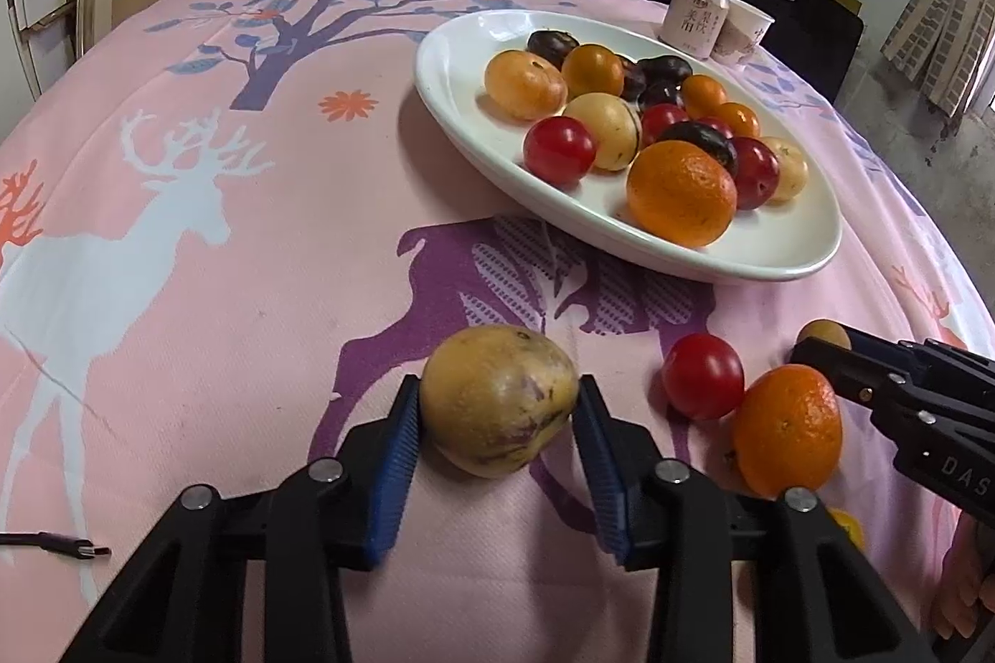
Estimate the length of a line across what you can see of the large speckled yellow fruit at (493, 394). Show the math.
Actual size ~ 3.9 cm
Edge pixels: (438, 453), (546, 338)
Apparent size = sqrt((546 - 438)**2 + (453 - 338)**2) = 158 px
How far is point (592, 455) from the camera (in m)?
0.095
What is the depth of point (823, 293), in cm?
20.1
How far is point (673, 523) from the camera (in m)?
0.065
